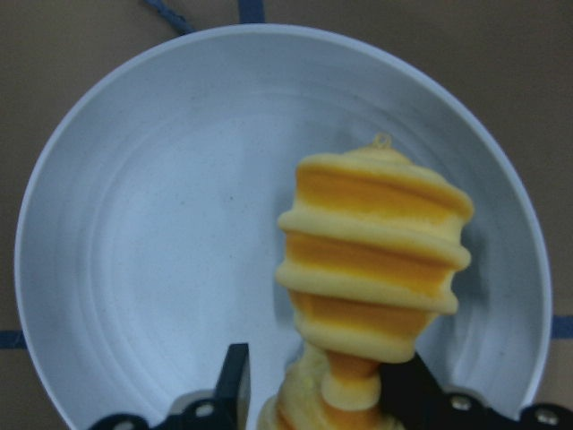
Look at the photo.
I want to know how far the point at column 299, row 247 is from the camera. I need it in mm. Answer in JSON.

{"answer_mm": 122}

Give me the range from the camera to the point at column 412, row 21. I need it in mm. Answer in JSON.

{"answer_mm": 153}

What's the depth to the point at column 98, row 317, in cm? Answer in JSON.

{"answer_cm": 18.8}

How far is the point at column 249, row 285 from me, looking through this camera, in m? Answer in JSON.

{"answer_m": 0.179}

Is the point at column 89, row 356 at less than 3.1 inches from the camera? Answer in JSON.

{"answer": false}

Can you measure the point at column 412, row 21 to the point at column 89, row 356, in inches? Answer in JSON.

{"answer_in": 7.6}

